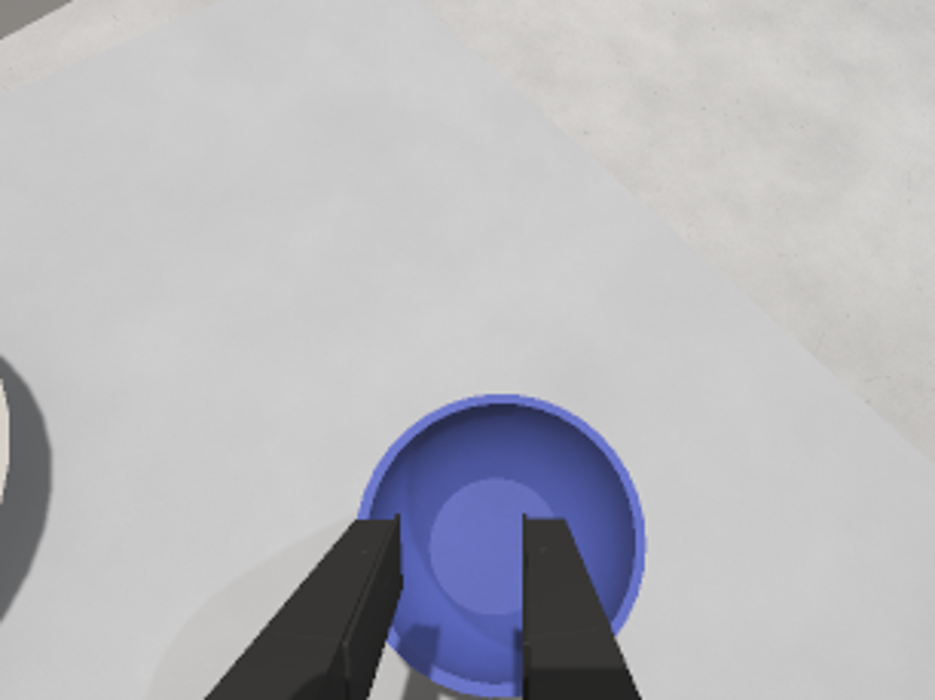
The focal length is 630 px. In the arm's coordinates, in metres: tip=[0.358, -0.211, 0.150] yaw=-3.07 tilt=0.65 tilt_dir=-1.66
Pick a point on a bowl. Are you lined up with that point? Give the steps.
Bowl: pixel (475, 530)
Going straight down, the gripper lands at: (451, 584)
Gap right in the image ≈ 0.007 m
Gap up in the image ≈ 0.017 m
Image right, in the arm's axes = (cos(yaw), sin(yaw)) = (cos(-3.07), sin(-3.07)) = (-0.997, -0.072)
Image up, in the arm's axes = (-sin(yaw), cos(yaw)) = (0.072, -0.997)
Move = gap right × image right + gap up × image up = 0.007 × (-0.997, -0.072) + 0.017 × (0.072, -0.997) = (-0.006, -0.017) m
Target = tip + move = (0.358, -0.211) + (-0.006, -0.017) = (0.352, -0.228) m
Length of the move = √((-0.006)² + (-0.017)²) = 0.018 m
Lined up (within 0.02 m)? 0.018 < 0.02, so yes
